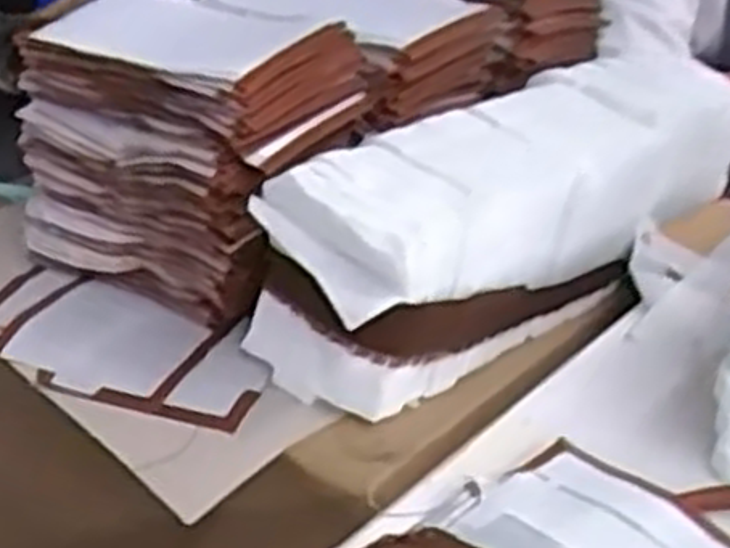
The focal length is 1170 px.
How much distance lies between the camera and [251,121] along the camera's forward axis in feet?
2.261

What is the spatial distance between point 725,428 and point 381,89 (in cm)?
32.3

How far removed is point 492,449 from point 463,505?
0.054 meters

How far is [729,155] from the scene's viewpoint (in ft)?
2.704

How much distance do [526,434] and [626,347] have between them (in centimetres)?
12.1

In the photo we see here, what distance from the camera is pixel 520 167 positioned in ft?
2.258

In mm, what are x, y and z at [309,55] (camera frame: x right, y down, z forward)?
(-34, -133, 721)

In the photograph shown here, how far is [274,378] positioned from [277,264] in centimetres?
6.9

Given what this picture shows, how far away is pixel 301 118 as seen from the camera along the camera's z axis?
2.372 feet

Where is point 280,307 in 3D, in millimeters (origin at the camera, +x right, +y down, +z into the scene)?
(-51, 20, 701)

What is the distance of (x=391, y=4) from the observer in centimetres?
91.4

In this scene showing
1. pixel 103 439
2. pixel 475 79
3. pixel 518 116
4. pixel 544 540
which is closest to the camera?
pixel 544 540

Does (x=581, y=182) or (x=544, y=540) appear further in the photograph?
(x=581, y=182)

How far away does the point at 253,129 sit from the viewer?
693 millimetres

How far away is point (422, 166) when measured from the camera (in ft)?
2.210

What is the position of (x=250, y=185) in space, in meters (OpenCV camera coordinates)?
(-0.067, -0.052, 0.687)

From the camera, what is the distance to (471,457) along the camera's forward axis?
0.601 meters

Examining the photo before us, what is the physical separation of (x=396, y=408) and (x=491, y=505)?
0.126 m

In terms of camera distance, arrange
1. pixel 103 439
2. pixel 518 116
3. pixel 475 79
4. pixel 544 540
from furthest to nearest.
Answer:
pixel 475 79 > pixel 518 116 > pixel 103 439 > pixel 544 540

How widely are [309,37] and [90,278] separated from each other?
228 mm

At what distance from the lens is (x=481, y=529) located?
546 millimetres

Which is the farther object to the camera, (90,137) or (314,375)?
(90,137)

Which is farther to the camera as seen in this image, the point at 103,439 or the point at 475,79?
the point at 475,79
